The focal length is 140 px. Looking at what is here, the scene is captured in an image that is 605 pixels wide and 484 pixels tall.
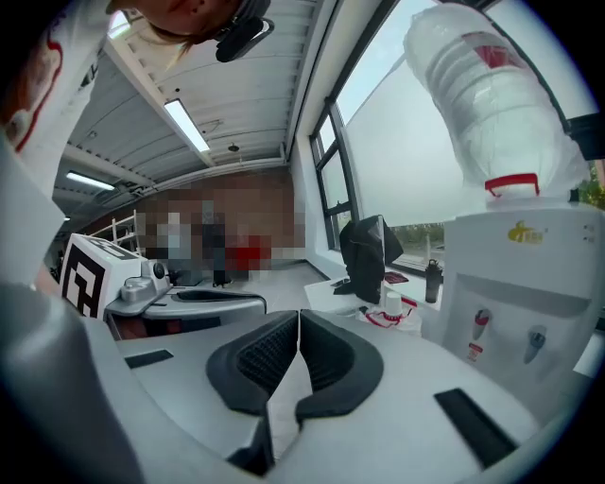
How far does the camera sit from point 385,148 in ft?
3.369

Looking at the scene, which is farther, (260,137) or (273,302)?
(260,137)

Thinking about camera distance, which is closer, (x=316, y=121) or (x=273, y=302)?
(x=273, y=302)

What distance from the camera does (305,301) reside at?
1658 mm

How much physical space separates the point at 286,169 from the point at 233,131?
1.597 metres

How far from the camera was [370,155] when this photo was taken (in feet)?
4.091

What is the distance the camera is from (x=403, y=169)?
0.915 meters

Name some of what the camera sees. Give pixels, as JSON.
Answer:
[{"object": "upturned bottle", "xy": [492, 105]}, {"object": "water dispenser", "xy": [510, 275]}]

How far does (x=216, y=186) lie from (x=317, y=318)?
12.991 feet

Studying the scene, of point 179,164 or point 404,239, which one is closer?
point 404,239

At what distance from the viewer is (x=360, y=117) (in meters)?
1.192

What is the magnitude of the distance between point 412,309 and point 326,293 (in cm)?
51.6

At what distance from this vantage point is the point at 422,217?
0.849m

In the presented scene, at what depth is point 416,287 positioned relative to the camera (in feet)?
2.424

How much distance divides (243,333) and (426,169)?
1207mm

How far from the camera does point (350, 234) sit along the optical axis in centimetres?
94.6

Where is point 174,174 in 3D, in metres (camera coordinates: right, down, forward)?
(-3.294, -1.673, 2.854)

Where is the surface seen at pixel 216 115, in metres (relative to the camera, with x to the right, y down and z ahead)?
(-1.354, -1.999, 1.711)
